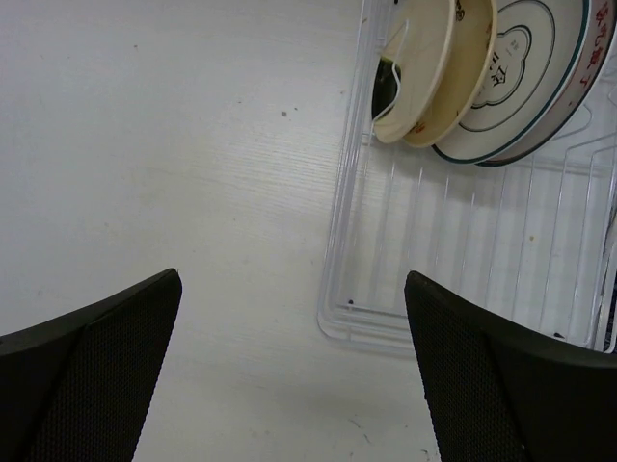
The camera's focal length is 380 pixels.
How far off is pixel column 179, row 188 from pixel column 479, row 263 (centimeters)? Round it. 36
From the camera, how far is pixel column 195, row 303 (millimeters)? 453
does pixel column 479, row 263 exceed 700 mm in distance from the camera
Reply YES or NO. NO.
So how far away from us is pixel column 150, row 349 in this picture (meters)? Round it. 0.12
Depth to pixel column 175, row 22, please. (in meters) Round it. 0.47
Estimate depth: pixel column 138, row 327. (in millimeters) 113
